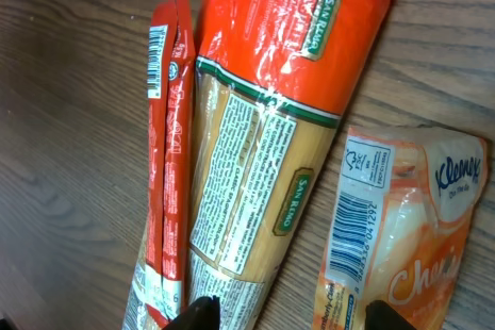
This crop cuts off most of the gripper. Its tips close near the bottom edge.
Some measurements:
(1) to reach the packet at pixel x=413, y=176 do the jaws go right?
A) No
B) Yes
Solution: B) Yes
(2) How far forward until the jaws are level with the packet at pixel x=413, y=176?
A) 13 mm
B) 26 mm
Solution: A) 13 mm
